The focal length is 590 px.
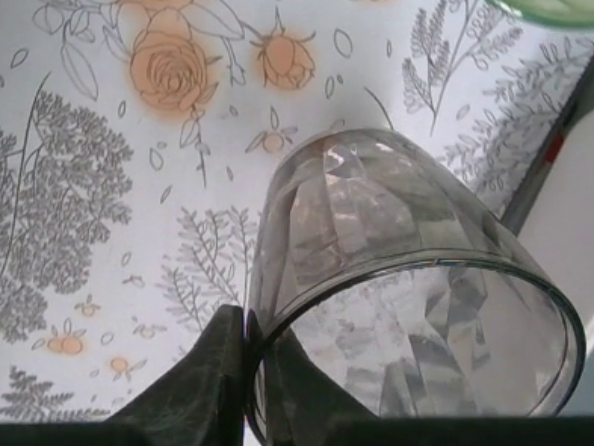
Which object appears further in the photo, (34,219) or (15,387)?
(15,387)

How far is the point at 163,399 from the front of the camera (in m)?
0.09

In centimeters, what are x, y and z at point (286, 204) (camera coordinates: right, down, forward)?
(-0.3, -0.5, 16.3)

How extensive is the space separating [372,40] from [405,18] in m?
0.01

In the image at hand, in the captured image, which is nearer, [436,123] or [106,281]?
[436,123]

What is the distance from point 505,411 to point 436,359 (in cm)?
2.2

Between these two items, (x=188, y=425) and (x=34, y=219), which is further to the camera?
(x=34, y=219)

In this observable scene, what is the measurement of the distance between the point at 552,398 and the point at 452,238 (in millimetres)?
50

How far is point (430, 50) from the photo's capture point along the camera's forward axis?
0.20 meters

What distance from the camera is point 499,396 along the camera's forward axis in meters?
0.15

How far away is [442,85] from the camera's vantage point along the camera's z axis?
21.0 cm

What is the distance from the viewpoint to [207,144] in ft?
0.71

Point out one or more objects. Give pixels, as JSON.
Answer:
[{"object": "smoky grey glass", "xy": [420, 294]}]

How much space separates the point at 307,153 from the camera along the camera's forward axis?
0.612 feet

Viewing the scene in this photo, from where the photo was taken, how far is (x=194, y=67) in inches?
7.87

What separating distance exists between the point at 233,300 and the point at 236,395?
0.549 ft

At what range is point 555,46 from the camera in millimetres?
205

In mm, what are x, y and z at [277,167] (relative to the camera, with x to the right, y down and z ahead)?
(-7, -19, 209)
